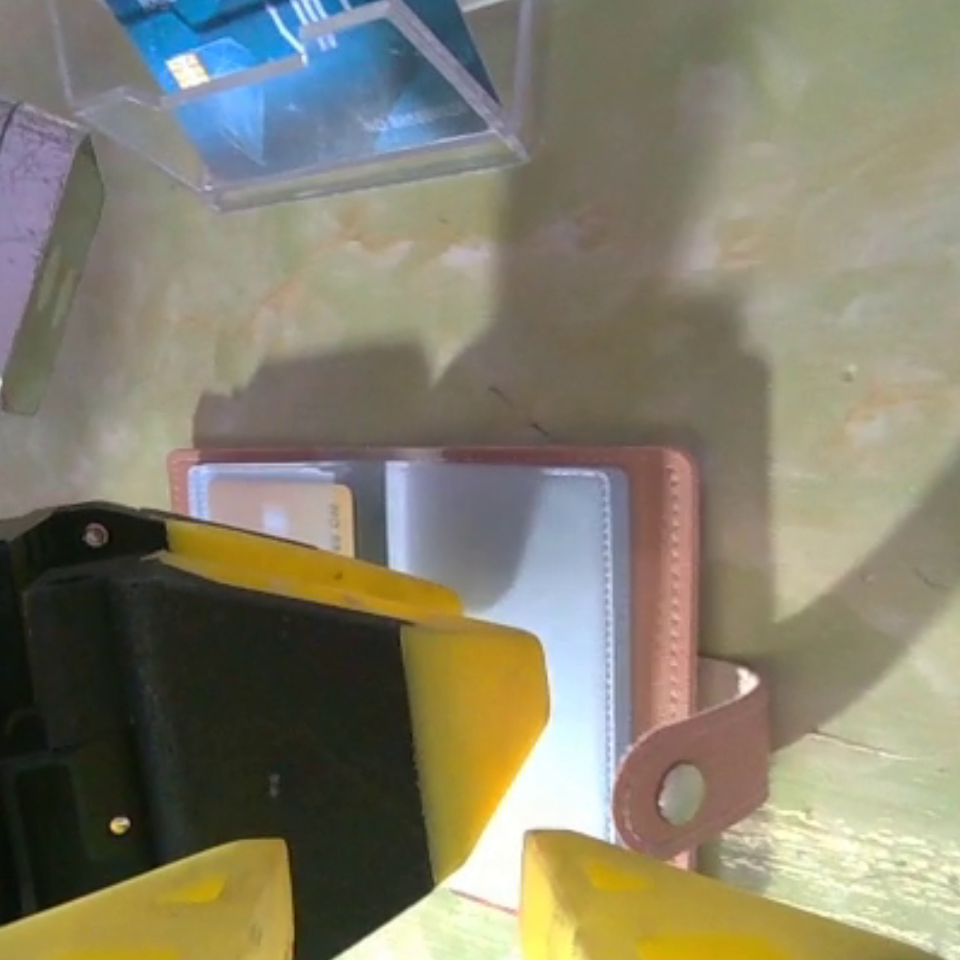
Query: Which side edge, right or left, could the blue card seen at 213,6 reach with the shorter sideways trip?
(A) left (B) right
Result: (A) left
Query: Picture a shutter sliding up over the image from the bottom. Which gets covered first: the blue card seen at 213,6 or the yellow-orange credit card seen at 293,510?
(A) the blue card (B) the yellow-orange credit card
Result: (B) the yellow-orange credit card
